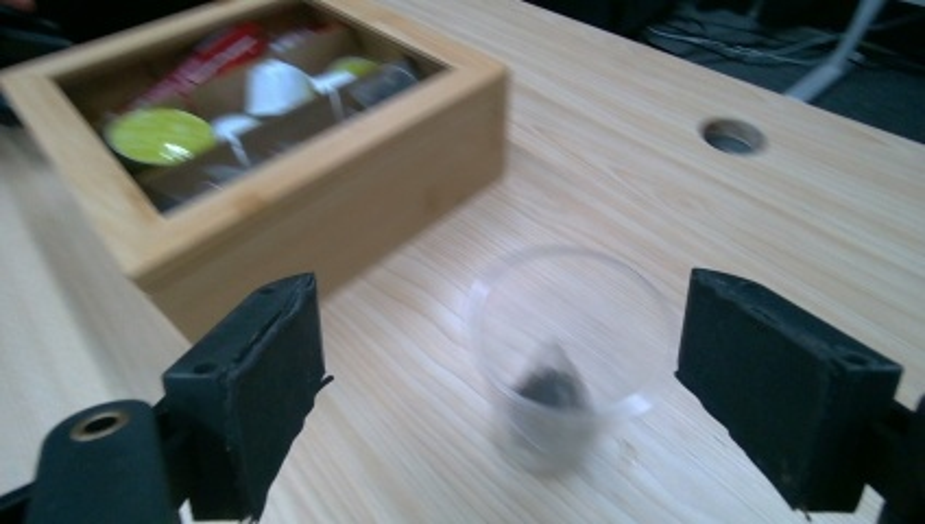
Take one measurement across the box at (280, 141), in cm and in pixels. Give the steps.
True size ~ 23.2 cm
Endpoints: (84, 210), (500, 65)
Size in pixels = sqrt((500 - 84)**2 + (210 - 65)**2) = 441 px
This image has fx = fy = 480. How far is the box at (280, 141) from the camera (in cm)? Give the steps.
Distance = focal length * true size / size in pixels = 480 * 23.2 / 441 = 25.3 cm
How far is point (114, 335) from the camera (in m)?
0.274
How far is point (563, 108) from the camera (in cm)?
40.9
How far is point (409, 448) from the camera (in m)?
0.229
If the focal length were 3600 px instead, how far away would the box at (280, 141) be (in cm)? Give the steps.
Distance = focal length * true size / size in pixels = 3600 * 23.2 / 441 = 189.4 cm
